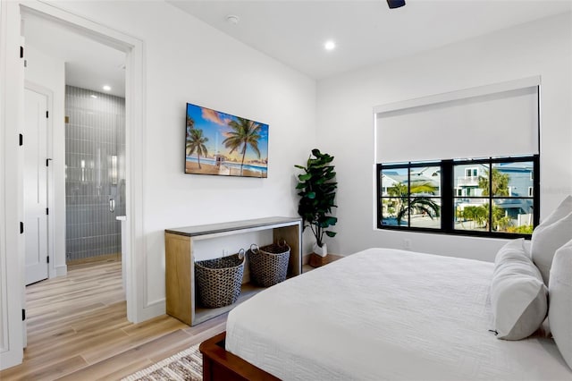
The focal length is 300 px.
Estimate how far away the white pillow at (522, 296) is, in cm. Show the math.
Endpoints: (518, 239), (518, 340)
True size ~ 34.7 cm
Size in pixels = 340 - 239 = 101 px
Depth = focal length * true size / size in pixels = 300 * 34.7 / 101 = 103.1 cm
